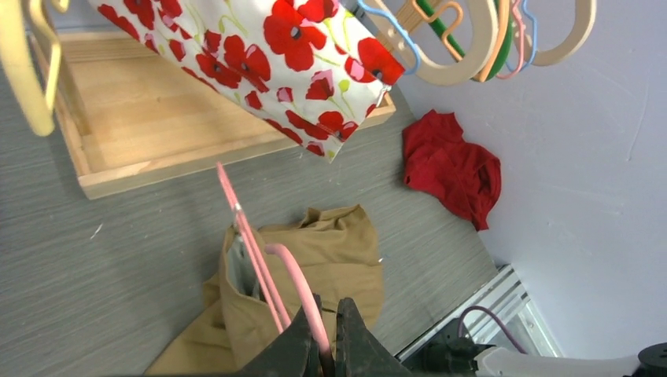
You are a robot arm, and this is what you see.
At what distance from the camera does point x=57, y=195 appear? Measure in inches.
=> Close to 17.4 inches.
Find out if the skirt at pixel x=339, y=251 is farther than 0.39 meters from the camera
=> yes
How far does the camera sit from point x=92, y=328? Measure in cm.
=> About 43.0 centimeters from the camera.
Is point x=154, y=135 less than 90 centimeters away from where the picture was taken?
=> yes
